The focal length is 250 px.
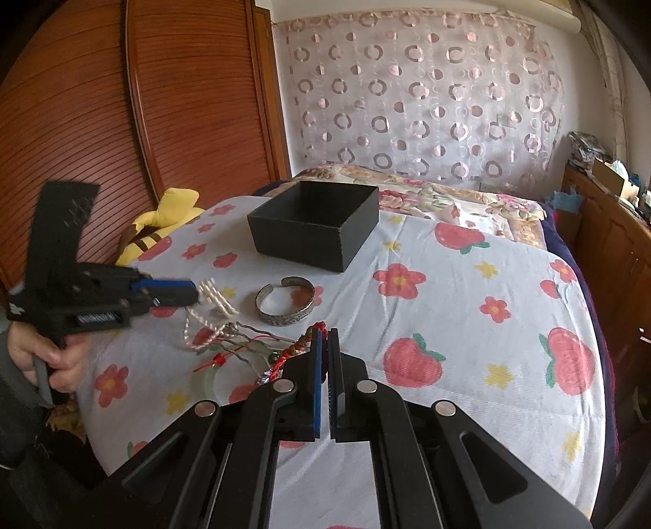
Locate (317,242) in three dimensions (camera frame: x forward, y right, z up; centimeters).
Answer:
(26.4, -0.7, 3.4)

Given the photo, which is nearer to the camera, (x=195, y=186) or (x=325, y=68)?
(x=195, y=186)

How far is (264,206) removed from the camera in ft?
1.038

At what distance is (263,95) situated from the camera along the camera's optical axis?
1.065 m

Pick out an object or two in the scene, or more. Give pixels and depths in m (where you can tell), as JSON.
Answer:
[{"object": "engraved metal bangle", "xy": [285, 301]}, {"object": "open black box", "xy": [315, 224]}, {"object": "flowered quilt", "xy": [467, 325], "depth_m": 0.200}]

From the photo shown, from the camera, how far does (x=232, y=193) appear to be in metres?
1.132

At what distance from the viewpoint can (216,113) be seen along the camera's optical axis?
2.896 ft

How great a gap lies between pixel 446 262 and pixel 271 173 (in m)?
1.298

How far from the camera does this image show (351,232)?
0.882ft

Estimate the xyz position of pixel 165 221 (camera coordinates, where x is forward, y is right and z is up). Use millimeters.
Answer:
(652, -493, 165)

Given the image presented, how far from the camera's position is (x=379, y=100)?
62.96 inches

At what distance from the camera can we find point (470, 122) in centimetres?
138.8

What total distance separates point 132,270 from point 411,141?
2.053 metres

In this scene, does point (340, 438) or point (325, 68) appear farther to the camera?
point (325, 68)

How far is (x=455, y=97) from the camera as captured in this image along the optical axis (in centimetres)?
131.9

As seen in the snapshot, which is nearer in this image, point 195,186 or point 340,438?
point 340,438

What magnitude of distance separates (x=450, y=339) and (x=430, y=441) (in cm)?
15.3

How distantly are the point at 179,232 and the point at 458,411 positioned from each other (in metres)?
0.501
